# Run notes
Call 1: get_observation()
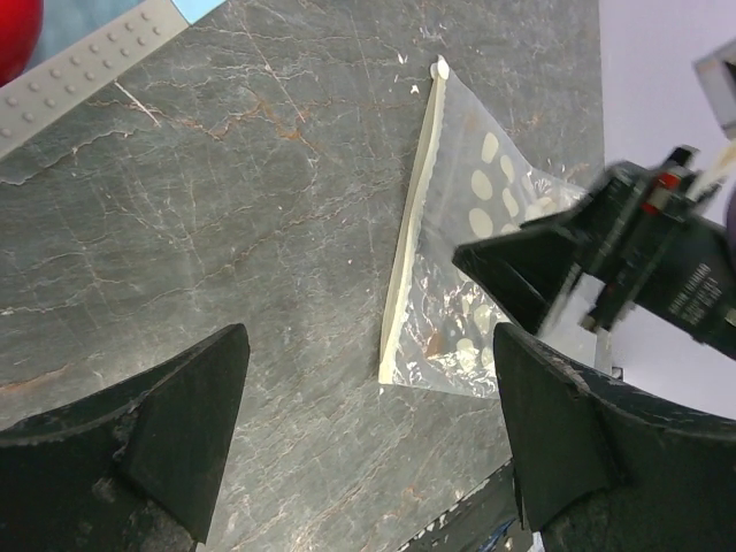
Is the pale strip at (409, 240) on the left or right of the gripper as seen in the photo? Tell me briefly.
Confirmed: right.
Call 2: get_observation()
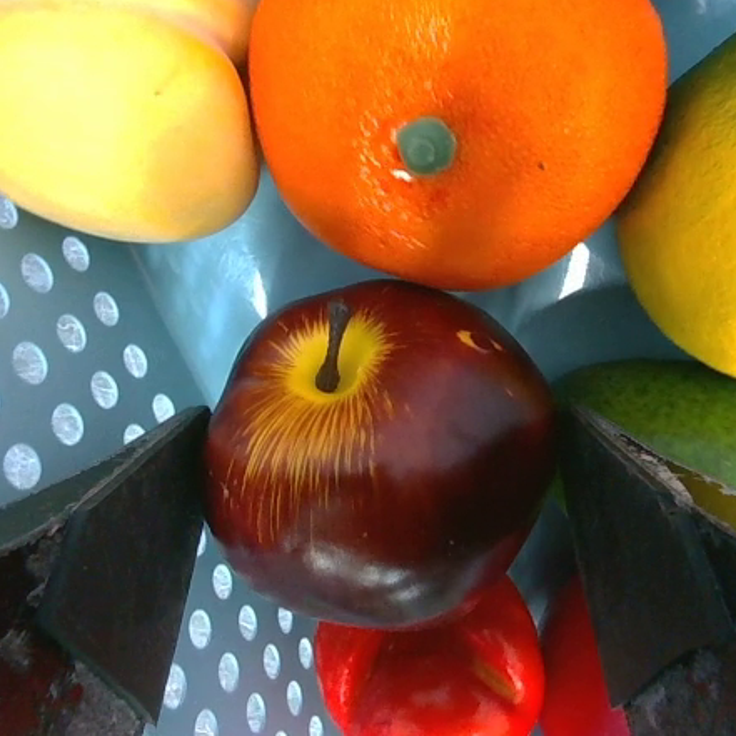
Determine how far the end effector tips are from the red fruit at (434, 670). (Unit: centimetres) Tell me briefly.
About 6.2 centimetres straight-line.
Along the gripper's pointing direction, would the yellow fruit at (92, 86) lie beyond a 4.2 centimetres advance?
no
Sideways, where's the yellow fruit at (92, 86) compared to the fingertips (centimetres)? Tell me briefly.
Something like 4.6 centimetres to the left.
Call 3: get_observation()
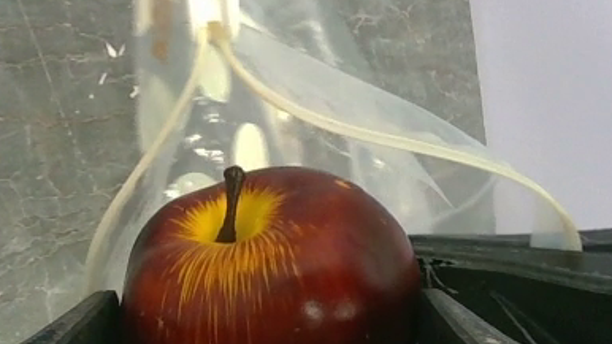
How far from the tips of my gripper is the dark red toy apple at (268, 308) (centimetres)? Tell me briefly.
That's about 3.3 centimetres.
